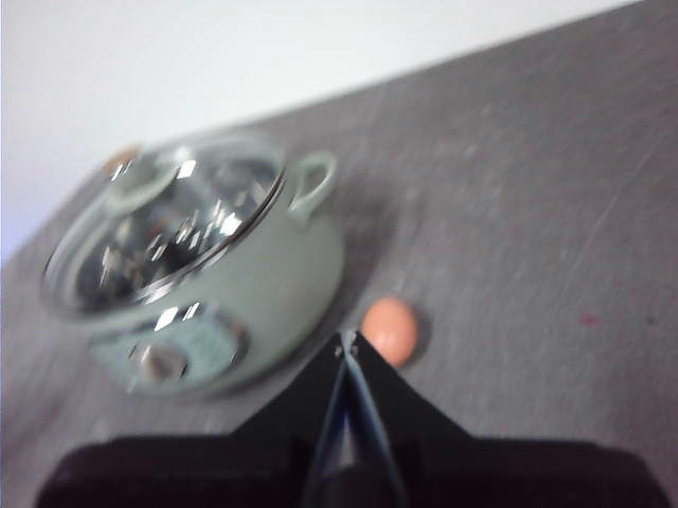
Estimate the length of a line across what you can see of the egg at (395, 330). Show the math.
Real size ≈ 4.8 cm
Opposite edges: (371, 306), (414, 349)
Size in pixels = √((414 − 371)² + (349 − 306)²) = 61 px
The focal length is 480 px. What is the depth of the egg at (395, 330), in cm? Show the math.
Distance = focal length × real size / size in pixels = 480 × 4.8 / 61 = 37.8 cm
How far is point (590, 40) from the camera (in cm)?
60.4
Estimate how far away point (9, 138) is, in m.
1.047
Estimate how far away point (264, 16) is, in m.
0.759
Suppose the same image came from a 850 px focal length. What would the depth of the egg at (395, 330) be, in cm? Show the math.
Distance = focal length × real size / size in pixels = 850 × 4.8 / 61 = 66.9 cm
